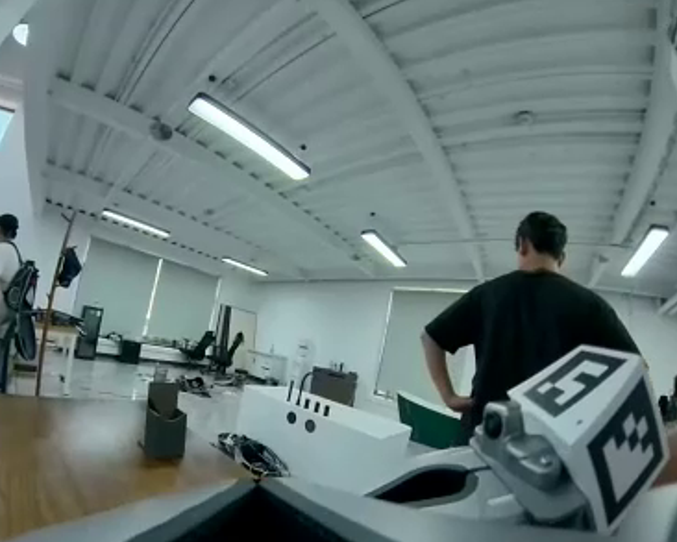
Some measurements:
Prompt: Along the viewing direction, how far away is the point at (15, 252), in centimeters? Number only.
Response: 124.4

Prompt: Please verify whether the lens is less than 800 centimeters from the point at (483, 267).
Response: yep

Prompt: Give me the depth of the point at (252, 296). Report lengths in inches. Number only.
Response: 194.8

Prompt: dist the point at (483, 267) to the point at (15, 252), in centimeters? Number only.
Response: 550.6

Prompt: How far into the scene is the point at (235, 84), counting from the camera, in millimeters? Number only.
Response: 1902

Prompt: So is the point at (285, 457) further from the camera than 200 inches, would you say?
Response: nope

